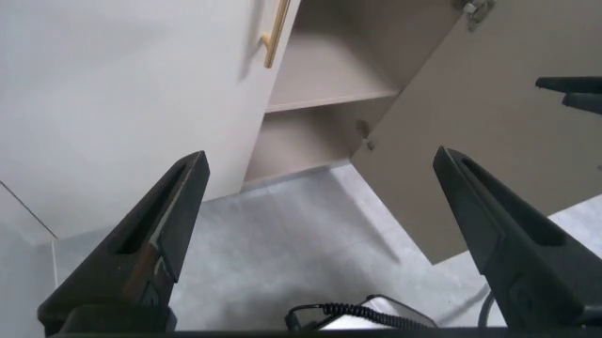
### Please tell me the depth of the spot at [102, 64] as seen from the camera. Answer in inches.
about 13 inches

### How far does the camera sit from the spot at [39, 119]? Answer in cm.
about 35 centimeters

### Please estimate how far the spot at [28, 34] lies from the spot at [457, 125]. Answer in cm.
about 70 centimeters

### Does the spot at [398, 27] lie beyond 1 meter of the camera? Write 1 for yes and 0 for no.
0

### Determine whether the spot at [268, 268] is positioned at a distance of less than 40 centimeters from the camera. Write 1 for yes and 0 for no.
0

